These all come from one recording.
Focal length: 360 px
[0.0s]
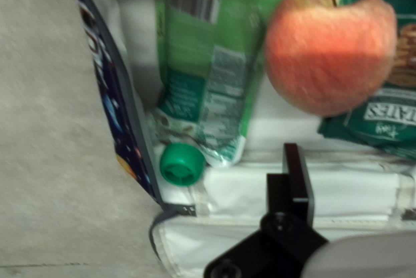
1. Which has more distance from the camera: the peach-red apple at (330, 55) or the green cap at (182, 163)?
The green cap
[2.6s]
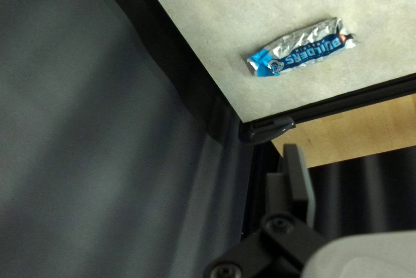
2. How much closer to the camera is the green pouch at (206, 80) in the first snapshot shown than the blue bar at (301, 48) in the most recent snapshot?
23.9 cm
